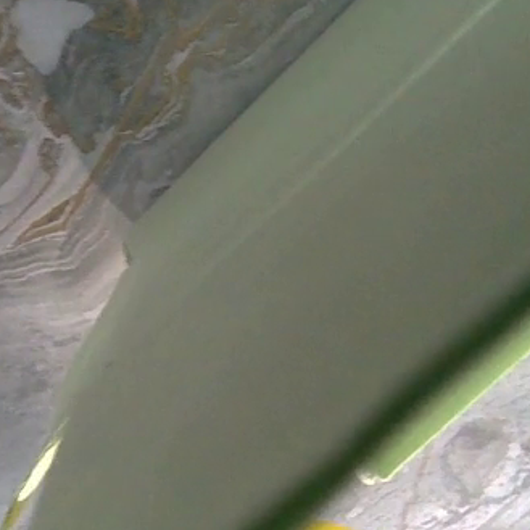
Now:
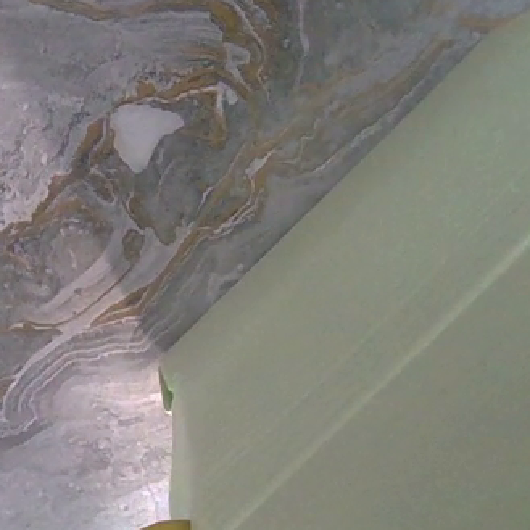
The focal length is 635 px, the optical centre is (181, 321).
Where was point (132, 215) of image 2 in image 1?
[46, 122]
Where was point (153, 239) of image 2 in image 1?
[72, 147]
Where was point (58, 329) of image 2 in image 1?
out of view
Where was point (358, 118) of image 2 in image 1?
out of view
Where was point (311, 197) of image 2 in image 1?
[240, 92]
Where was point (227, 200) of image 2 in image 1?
[149, 100]
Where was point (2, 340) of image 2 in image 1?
out of view
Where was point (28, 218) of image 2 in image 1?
out of view
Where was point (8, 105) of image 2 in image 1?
out of view
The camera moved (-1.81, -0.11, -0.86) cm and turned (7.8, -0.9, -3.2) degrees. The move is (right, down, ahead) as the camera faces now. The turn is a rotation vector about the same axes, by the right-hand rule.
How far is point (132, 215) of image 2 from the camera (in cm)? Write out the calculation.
Match in image 1: (46, 122)
Lens distortion: small
Without the rotation = (46, 122) rotated by (-7.8, 0.9, 3.2) degrees = (69, 207)
Shift in x = 69 - 132 = -63 px
Pixels from centre = 69 - 181 = -112 px
Depth = (focal length * move right - pixels from centre * move ahead) / shift = (635 * (-1.81) - (-112) * (-0.86)) / (-63) = (-1149.35 - 96.32) / (-63) = -1245.67 / (-63) = 19.8 cm
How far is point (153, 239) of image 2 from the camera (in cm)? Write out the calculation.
Match in image 1: (72, 147)
Lens distortion: small
Without the rotation = (72, 147) rotated by (-7.8, 0.9, 3.2) degrees = (92, 232)
Shift in x = 92 - 153 = -61 px
Pixels from centre = 92 - 181 = -89 px
Depth = (focal length * move right - pixels from centre * move ahead) / shift = (635 * (-1.81) - (-89) * (-0.86)) / (-61) = (-1149.35 - 76.54) / (-61) = -1225.89 / (-61) = 20.1 cm
